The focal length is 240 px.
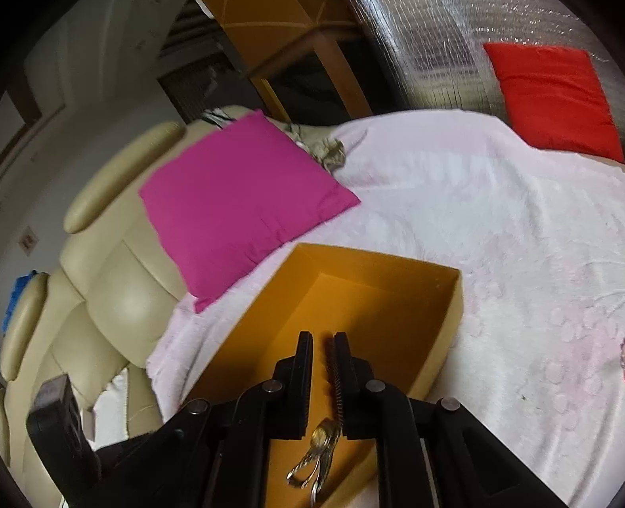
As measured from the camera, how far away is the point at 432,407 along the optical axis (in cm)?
6.2

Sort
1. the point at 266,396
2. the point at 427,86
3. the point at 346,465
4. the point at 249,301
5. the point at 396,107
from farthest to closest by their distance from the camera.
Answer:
the point at 396,107 > the point at 427,86 > the point at 249,301 > the point at 346,465 > the point at 266,396

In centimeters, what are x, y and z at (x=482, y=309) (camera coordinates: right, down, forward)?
(16.3, 5.0, 18.7)

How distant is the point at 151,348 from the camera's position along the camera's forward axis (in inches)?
17.87

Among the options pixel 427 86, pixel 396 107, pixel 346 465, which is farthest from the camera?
pixel 396 107

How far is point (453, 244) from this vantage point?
10.43 inches

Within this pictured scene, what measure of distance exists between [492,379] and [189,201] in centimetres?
53.6

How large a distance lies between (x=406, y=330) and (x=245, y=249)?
12.14 inches

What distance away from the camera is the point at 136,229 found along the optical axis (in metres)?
0.508

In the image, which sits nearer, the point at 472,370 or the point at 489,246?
the point at 472,370

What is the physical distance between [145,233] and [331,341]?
1.720 feet

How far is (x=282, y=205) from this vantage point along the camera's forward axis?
0.437m

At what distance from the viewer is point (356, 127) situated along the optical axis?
0.578m

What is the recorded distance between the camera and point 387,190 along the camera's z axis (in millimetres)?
452

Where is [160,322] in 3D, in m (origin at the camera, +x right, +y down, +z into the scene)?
(-0.351, 0.149, 0.466)

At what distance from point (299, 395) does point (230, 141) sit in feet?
1.760

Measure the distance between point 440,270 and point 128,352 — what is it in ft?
2.233

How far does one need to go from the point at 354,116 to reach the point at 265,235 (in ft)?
1.979

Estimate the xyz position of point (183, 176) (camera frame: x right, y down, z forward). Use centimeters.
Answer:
(-27.8, -17.2, 45.5)

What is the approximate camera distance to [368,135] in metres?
0.519

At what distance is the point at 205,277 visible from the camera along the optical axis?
42.2 centimetres

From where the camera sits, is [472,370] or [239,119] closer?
[472,370]

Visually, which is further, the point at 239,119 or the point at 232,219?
the point at 239,119
